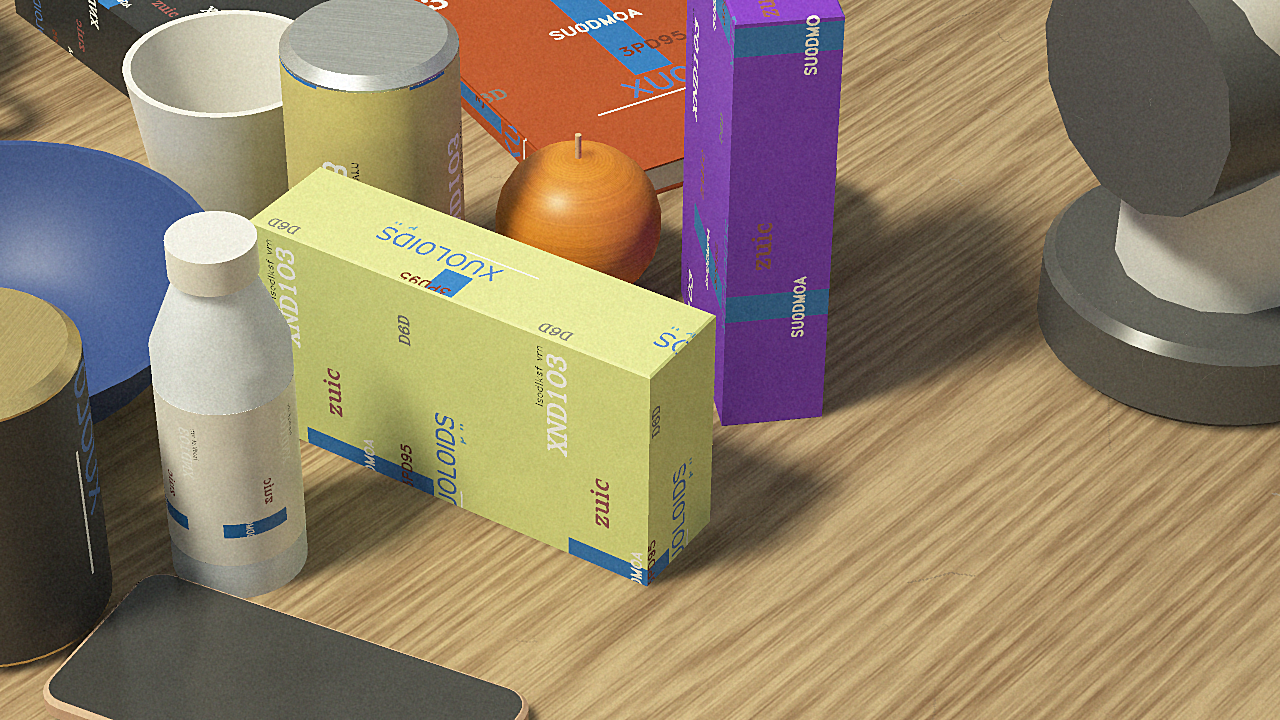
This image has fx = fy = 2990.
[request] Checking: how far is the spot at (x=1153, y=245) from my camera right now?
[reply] 43.6 inches
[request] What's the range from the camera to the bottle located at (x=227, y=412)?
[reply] 38.6 inches
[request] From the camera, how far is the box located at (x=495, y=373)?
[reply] 40.2 inches
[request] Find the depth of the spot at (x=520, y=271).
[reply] 40.4 inches
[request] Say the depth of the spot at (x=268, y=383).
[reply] 38.6 inches
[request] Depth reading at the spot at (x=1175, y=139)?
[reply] 41.3 inches
